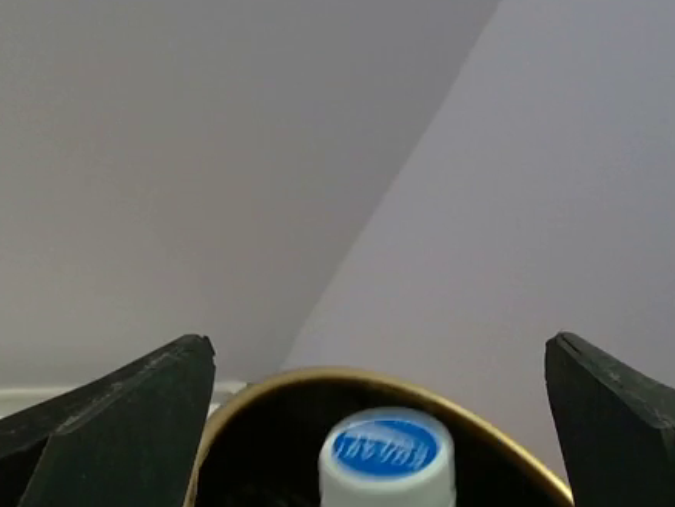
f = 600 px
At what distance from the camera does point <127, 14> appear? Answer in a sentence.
It's roughly 16.1in from the lens.
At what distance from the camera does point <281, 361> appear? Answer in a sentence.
It's roughly 27.5in from the lens.
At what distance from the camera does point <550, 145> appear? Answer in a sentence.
It's roughly 19.4in from the lens.
